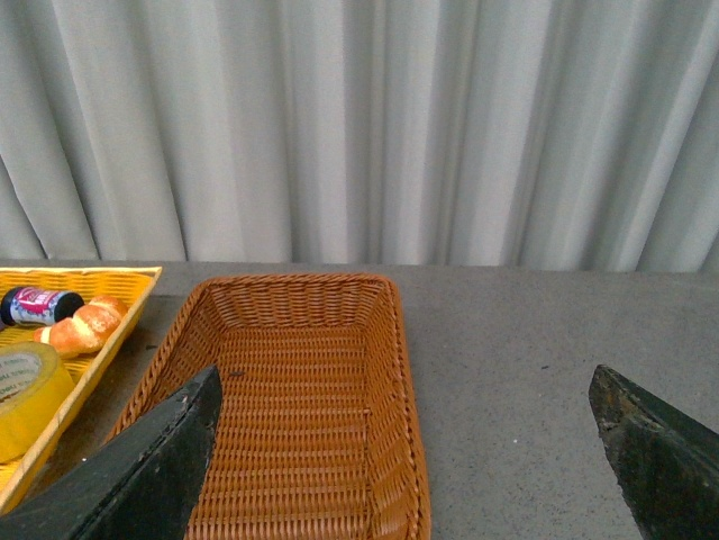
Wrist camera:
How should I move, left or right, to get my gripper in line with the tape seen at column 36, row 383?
Left
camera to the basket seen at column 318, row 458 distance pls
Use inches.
15.3 in
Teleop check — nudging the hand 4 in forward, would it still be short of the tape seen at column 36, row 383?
Yes
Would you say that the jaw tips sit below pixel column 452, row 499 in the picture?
No
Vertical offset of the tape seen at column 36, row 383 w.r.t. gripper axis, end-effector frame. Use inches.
8.2 in down
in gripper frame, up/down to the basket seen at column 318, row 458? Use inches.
10.3 in down
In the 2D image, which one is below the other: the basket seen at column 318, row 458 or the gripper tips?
The basket seen at column 318, row 458
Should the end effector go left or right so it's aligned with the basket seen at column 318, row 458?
Left
